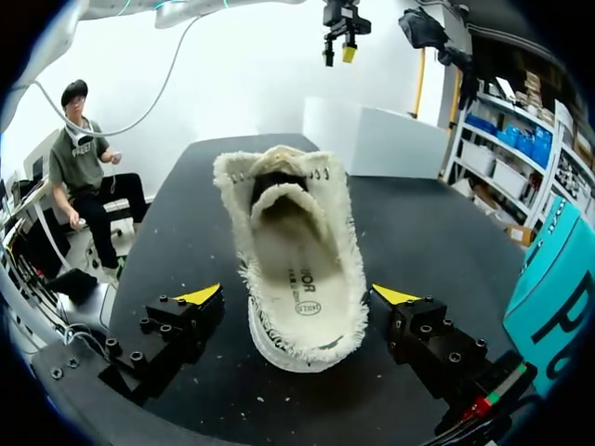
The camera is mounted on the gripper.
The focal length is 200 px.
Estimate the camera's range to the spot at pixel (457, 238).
Approximately 23.4 centimeters.

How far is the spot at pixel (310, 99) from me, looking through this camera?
Approximately 52.7 centimeters.

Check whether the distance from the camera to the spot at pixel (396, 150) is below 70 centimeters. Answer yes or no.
Yes.

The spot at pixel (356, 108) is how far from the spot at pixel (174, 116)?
Approximately 139.8 centimeters.

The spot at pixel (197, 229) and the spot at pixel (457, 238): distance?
Approximately 37.4 centimeters.

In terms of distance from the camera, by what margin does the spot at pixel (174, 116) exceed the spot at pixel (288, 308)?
Approximately 96.3 centimeters.

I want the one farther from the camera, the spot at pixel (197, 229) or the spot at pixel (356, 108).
The spot at pixel (356, 108).

